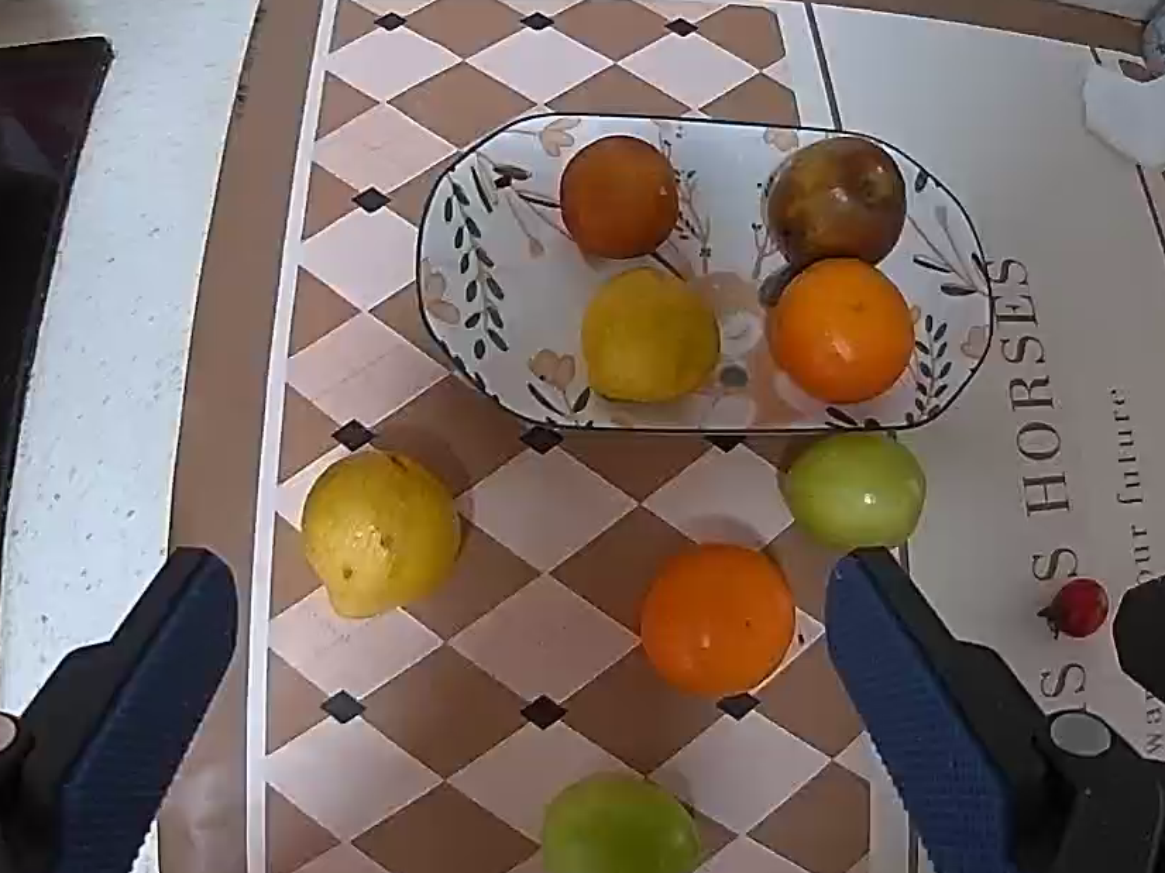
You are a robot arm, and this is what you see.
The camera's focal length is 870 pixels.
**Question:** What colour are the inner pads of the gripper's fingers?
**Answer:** The inner pads of the gripper's fingers are blue.

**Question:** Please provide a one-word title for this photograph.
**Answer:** Fruit

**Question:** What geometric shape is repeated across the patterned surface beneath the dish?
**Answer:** Diamonds

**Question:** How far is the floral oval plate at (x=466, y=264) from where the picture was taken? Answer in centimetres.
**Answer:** That's 39.2 cm.

